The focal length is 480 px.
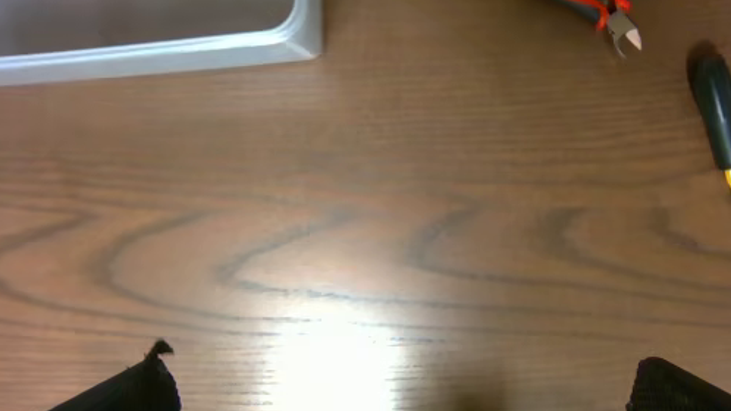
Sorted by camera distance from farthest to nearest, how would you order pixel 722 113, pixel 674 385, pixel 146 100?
pixel 146 100
pixel 722 113
pixel 674 385

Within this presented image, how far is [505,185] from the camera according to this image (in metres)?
0.33

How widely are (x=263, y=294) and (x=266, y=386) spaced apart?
0.07m

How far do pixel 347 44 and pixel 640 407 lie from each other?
0.30 m

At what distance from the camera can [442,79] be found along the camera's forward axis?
1.071 feet

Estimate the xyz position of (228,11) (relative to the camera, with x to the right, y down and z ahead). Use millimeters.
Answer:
(-94, -134, 340)

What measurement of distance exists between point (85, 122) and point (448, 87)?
10.31 inches

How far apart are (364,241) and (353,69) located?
0.12m

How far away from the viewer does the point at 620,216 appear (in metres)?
0.32

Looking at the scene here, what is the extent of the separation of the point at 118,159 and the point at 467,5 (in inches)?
10.66

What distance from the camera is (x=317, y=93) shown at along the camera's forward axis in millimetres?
338

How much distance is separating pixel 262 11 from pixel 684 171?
310mm

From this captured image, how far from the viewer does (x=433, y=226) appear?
0.33 metres

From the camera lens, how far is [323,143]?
1.115 ft

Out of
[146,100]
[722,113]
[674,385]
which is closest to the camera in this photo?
[674,385]

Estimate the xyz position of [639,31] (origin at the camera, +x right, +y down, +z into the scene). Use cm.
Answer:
(18.3, -11.6, 30.8)

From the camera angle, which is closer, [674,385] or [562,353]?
[674,385]

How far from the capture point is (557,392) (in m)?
0.33

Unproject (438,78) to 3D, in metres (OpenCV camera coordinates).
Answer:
(0.050, -0.087, 0.327)

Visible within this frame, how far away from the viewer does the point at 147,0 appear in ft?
1.13

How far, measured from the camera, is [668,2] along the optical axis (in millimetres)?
304

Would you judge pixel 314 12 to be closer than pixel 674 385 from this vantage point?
No

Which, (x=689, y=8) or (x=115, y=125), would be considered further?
(x=115, y=125)
